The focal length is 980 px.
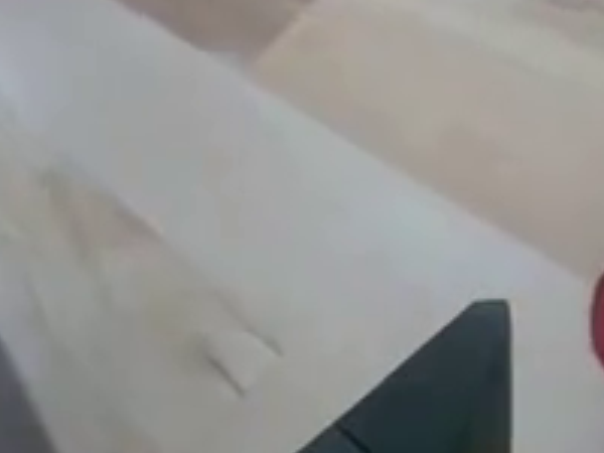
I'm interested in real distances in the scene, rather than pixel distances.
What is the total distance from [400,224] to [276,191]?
1.49 inches

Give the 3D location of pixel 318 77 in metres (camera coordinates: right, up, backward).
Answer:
(0.005, 0.036, -0.242)

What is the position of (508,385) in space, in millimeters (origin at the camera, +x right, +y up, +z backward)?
(19, -15, -91)

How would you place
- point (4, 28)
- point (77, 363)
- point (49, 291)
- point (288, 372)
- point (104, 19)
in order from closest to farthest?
point (288, 372) → point (77, 363) → point (49, 291) → point (104, 19) → point (4, 28)

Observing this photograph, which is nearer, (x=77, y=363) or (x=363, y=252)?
(x=363, y=252)

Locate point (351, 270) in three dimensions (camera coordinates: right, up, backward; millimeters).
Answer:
(11, -9, -201)

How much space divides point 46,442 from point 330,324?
2.68 inches

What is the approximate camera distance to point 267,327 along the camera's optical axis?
206 mm

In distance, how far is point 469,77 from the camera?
0.697 ft

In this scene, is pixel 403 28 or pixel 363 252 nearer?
pixel 363 252

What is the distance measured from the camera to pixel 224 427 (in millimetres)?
198

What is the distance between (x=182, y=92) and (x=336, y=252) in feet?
0.28

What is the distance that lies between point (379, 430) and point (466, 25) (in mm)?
164

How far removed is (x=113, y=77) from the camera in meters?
0.30

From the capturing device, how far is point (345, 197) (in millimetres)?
214

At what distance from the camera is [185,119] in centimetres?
26.4

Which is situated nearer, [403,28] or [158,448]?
[158,448]

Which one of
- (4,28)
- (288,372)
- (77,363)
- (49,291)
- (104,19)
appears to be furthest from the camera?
(4,28)

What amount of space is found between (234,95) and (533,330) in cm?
11.8

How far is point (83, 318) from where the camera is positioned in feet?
0.79

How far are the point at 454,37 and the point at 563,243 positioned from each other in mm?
68

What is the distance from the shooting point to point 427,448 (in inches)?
2.80

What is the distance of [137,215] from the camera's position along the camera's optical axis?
25.2 centimetres
